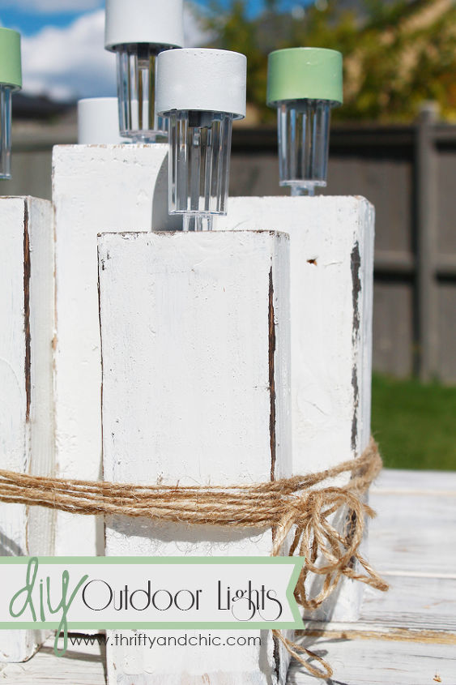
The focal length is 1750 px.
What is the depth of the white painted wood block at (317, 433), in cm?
102.4
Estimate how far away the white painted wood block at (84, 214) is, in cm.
101.5
